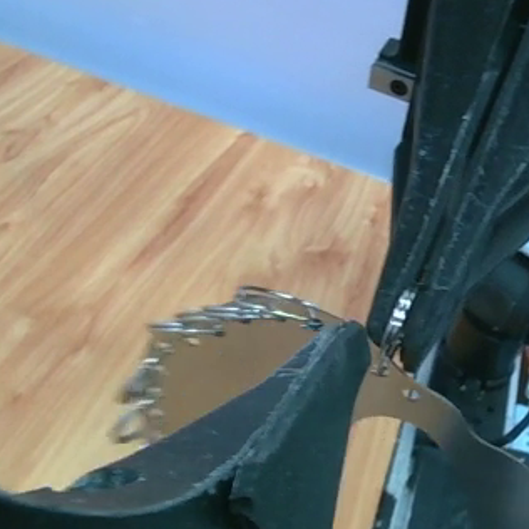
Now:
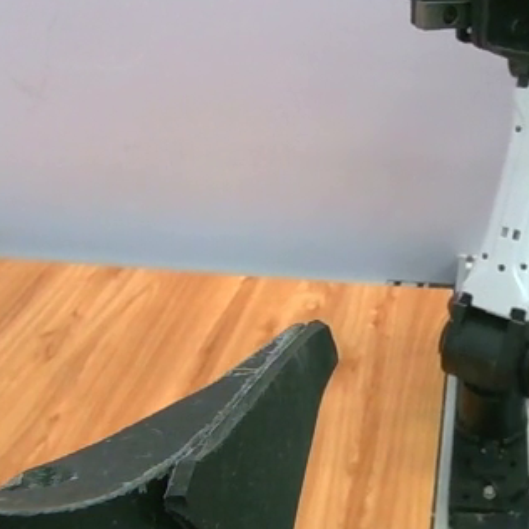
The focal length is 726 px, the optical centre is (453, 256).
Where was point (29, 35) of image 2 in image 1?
out of view
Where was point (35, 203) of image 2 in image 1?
out of view
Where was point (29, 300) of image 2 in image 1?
out of view
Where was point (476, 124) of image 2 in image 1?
out of view
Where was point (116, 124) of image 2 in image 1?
out of view
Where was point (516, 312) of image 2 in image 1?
out of view
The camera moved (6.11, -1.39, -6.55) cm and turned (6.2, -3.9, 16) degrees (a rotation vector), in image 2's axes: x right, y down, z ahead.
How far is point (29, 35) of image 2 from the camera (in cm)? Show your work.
Same point in image 1: out of view, so can't triangulate
Depth ≈ 83.0 cm
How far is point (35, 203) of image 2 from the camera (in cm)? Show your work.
Same point in image 1: out of view, so can't triangulate
Depth ≈ 94.7 cm
